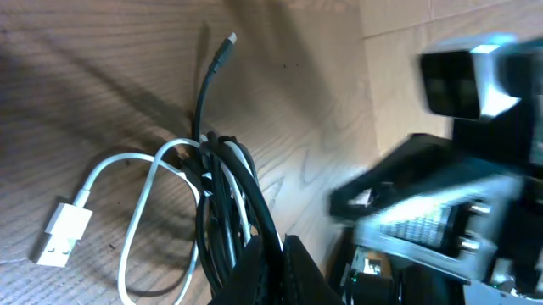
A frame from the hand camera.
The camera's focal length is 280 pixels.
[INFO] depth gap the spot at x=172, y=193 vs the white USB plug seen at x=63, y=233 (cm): 5.6
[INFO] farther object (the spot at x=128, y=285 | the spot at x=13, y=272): spot at x=128, y=285
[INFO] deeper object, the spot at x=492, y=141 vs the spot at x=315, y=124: spot at x=315, y=124
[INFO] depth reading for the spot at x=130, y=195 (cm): 15.7
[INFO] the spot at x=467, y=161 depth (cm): 16.2
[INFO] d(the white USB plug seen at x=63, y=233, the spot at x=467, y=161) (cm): 21.8
